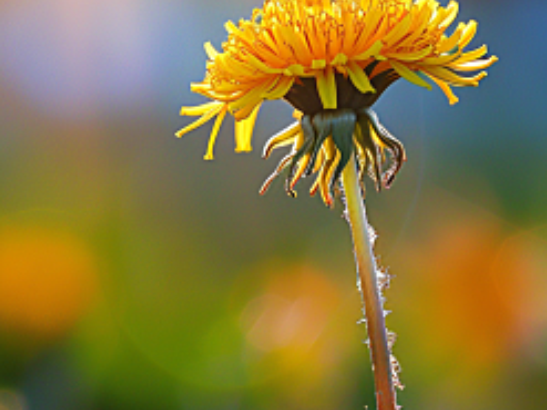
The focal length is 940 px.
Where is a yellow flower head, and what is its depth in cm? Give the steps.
Position in the image: (335, 74)
Opposite edges: (184, 114), (475, 32)
Apparent span = sqrt((475 - 184)**2 + (114 - 32)**2) = 302 px
Real span ~ 4.1 cm
Depth = focal length * real span / apparent span = 940 * 4.1 / 302 = 12.8 cm
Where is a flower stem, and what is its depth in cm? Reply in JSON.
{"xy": [377, 355], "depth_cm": 12.1}
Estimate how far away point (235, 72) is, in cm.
12.6
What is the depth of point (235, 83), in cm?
12.8
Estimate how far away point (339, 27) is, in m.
0.12
